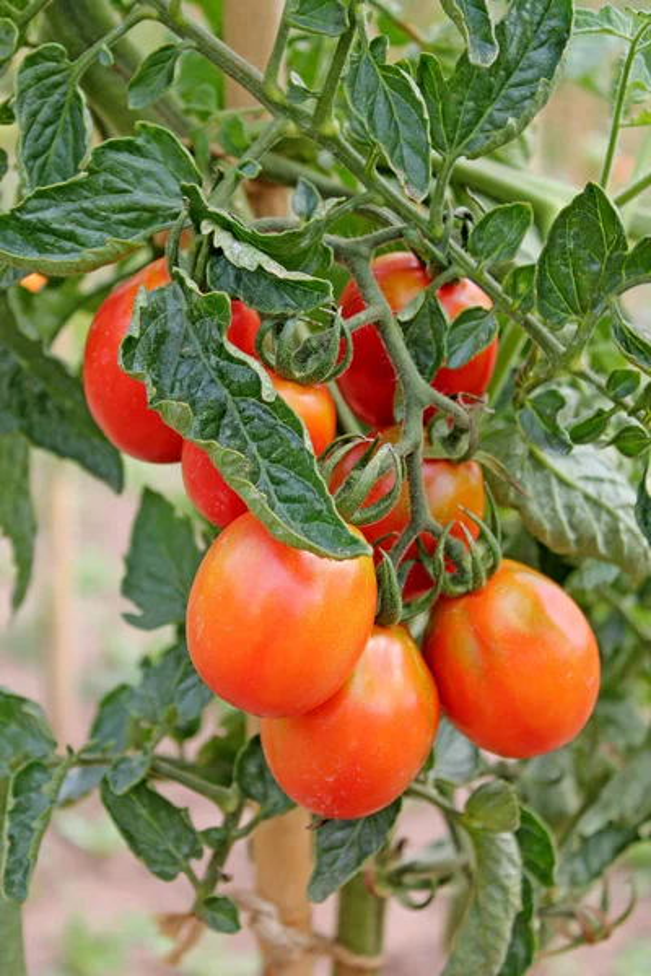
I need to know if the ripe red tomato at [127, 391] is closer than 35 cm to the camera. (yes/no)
no
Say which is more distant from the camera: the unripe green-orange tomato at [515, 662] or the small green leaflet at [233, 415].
the unripe green-orange tomato
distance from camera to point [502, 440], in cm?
61.3 cm
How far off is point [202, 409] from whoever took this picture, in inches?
18.3 in
